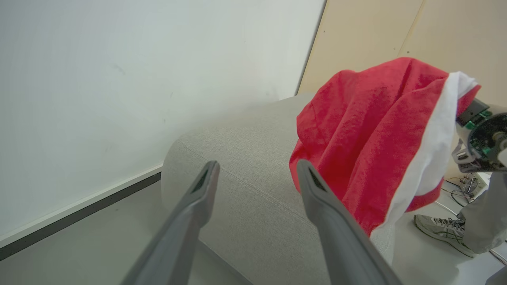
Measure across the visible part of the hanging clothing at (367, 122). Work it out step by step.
Actual size ~ 15.7 cm
Edges: (320, 88), (443, 178)
Size in the image = sqrt((443 - 320)**2 + (178 - 88)**2) = 152 px
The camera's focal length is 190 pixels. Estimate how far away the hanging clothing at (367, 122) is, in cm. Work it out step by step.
Depth = focal length * actual size / size in the image = 190 * 15.7 / 152 = 19.6 cm
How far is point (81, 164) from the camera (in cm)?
51.7
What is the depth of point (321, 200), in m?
0.078
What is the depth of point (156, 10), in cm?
50.5
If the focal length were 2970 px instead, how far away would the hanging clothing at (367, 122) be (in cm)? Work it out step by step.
Depth = focal length * actual size / size in the image = 2970 * 15.7 / 152 = 306.8 cm
